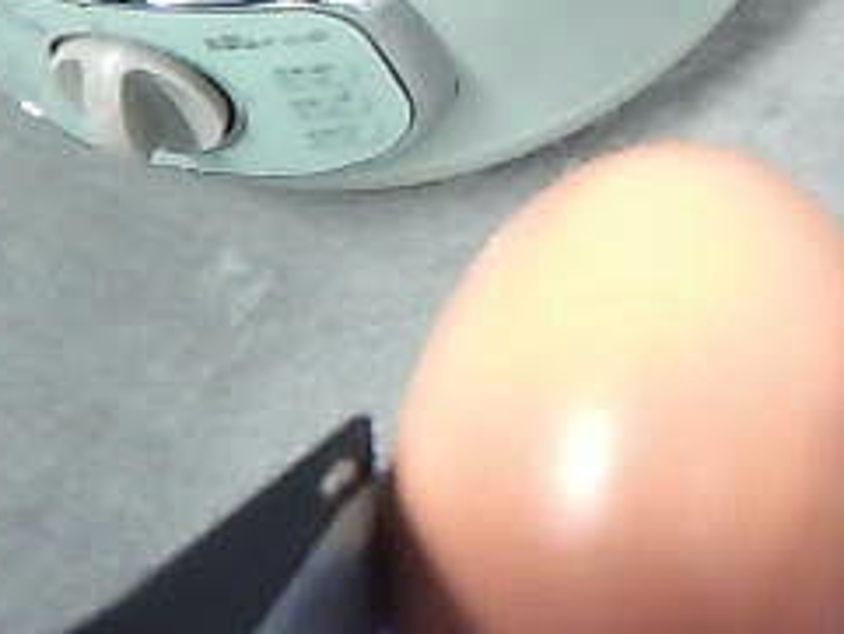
Question: Reading this photo left to right like a line of text, which comes first, the knob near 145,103 or the egg near 649,544?
Answer: the knob

Question: Ignoring the half of the frame that the knob is in, which half remains to look at, left or right?
Answer: right

Question: Suppose a depth sensor read the knob as exactly as far away as the egg near 649,544, and the reading for the egg near 649,544 was accurate. Was the reading for the knob too high or too low?
Answer: too low

Question: To bring the camera into contact with one of the egg near 649,544 or the knob, which needs more travel?
Answer: the knob

